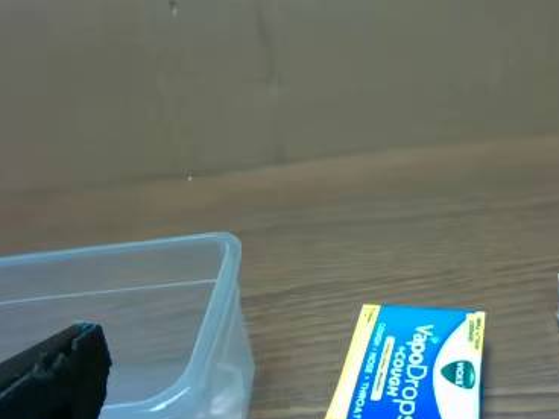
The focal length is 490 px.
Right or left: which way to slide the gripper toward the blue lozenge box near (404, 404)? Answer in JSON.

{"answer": "right"}

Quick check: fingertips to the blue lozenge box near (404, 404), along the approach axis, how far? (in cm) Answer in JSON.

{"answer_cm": 11.2}

